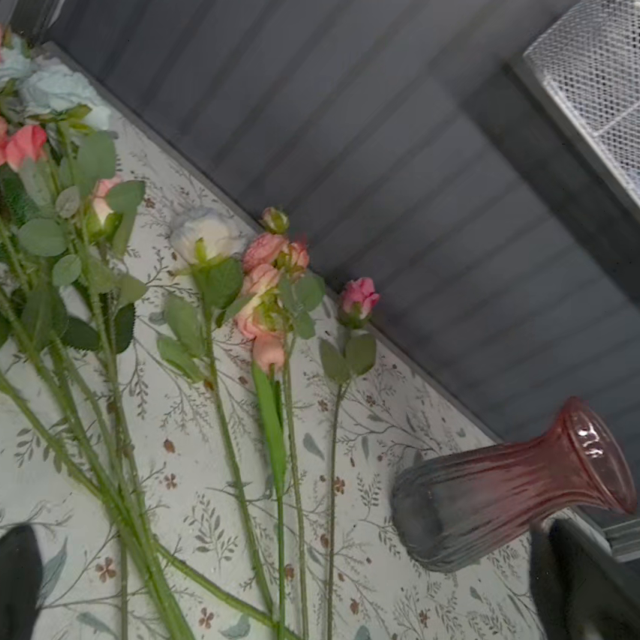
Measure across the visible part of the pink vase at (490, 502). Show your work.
Real size ≈ 22.9 cm
Endpoints: (401, 541), (618, 447)
Apparent size = √((618 − 401)² + (541 − 447)²) = 236 px
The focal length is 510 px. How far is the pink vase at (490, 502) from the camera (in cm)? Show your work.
Distance from the camera = focal length × real size ÷ apparent size = 510 × 22.9 ÷ 236 = 49.5 cm
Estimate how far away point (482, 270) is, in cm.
67.9
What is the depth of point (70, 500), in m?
0.347
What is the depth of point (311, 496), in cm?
48.9
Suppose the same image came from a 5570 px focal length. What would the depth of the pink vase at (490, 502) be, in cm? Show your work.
Distance from the camera = focal length × real size ÷ apparent size = 5570 × 22.9 ÷ 236 = 540.5 cm
